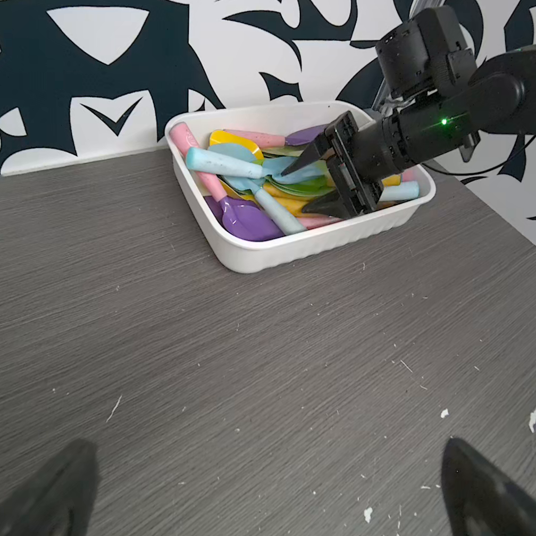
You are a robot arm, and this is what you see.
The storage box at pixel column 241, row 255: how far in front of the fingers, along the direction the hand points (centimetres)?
29.6 cm
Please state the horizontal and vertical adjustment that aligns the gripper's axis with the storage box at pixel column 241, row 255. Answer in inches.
Left 0.8 in, down 3.4 in
